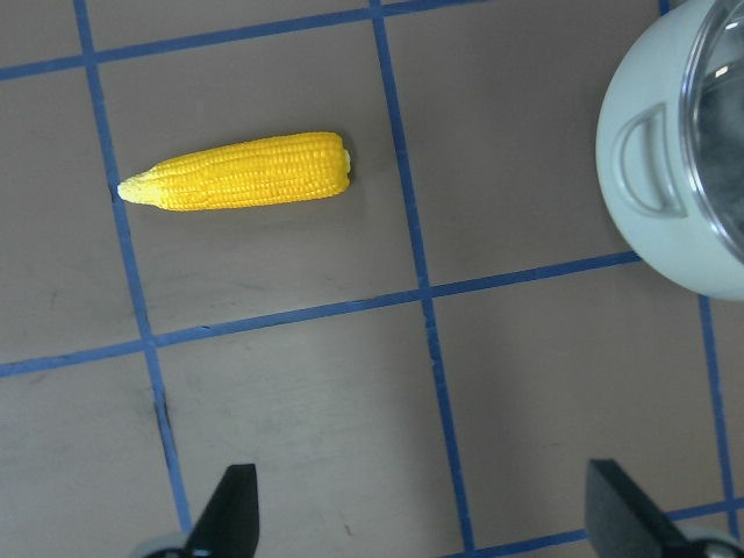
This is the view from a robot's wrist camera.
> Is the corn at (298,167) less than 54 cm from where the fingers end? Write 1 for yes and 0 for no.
1
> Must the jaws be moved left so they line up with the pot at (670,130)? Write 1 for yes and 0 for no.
0
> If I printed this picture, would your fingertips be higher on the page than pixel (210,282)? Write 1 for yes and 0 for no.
0
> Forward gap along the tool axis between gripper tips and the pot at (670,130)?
7.6 in
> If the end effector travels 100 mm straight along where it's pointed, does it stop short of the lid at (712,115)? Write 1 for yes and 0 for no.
1
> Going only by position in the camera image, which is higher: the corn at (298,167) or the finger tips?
the corn at (298,167)
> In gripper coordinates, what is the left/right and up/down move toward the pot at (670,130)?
6.8 in to the right / 5.2 in up
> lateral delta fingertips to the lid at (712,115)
10.0 in to the right
